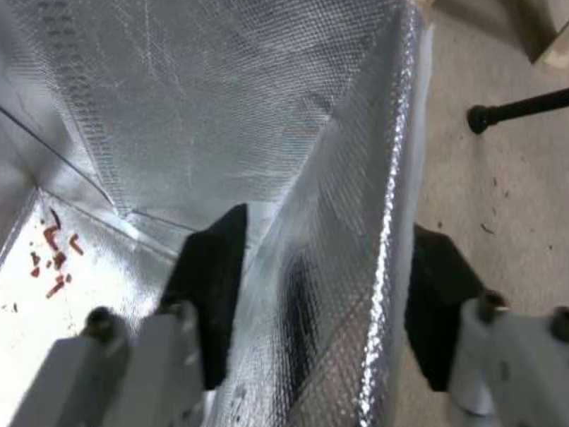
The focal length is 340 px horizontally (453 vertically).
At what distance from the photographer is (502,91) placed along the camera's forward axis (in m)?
0.460

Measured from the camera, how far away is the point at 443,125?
41.4cm

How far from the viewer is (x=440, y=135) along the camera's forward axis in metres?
0.409

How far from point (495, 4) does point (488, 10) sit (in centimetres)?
2.1

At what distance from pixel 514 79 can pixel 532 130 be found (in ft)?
0.193

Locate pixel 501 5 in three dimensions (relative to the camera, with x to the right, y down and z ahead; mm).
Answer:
(328, -235, 516)

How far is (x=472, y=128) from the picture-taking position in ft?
1.398

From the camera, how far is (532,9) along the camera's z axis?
53.5 centimetres

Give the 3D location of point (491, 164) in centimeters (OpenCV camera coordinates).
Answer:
(26.0, -4.7, 43.0)

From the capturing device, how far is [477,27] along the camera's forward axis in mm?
486

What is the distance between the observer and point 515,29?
0.505 m

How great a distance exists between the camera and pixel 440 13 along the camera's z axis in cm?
47.5

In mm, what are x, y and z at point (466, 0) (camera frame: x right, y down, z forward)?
(267, -234, 500)

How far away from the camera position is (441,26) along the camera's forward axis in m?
0.469
